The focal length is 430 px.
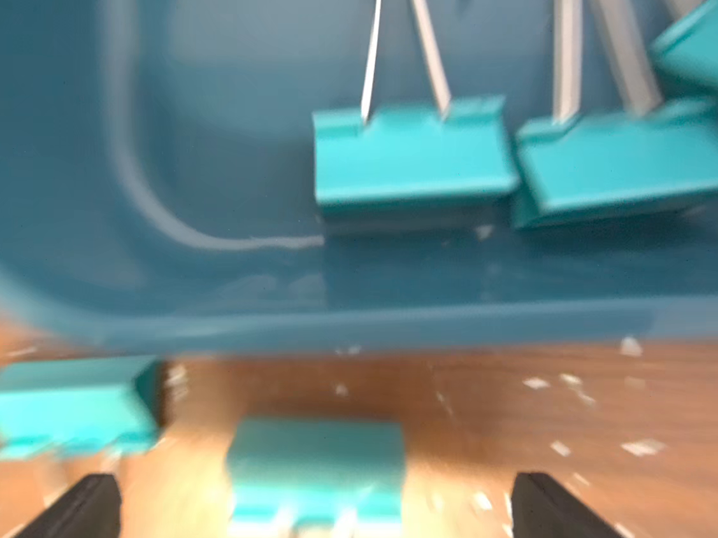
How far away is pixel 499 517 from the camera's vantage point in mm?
147

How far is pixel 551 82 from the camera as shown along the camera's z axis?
0.140 m

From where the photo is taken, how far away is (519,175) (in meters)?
0.132

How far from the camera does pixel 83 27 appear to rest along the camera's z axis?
0.122m

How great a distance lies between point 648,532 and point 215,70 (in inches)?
7.56

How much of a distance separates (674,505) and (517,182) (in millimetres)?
105

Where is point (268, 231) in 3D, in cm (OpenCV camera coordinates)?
(-3.0, -1.1, 13.6)

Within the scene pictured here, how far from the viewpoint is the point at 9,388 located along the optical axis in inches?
4.71

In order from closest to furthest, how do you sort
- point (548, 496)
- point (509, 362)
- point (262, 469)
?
point (548, 496)
point (262, 469)
point (509, 362)

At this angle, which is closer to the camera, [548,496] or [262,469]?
[548,496]

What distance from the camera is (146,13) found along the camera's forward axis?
0.429ft

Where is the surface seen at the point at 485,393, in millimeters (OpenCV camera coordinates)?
(39, 37, 147)

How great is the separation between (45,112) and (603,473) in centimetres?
19.5

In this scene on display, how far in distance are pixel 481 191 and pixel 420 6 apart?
2.36 inches

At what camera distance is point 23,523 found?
0.441 feet

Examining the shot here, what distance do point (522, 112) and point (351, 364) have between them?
90 mm

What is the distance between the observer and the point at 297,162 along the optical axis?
0.447 ft

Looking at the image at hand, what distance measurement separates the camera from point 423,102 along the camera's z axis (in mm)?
138

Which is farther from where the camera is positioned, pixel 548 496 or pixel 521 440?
pixel 521 440

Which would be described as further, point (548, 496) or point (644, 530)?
point (644, 530)

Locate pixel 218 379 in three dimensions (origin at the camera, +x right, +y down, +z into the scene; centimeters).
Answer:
(-4.8, 3.5, 14.0)

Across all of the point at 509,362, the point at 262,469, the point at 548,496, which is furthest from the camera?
the point at 509,362

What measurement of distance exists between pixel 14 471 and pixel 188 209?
10.6 centimetres
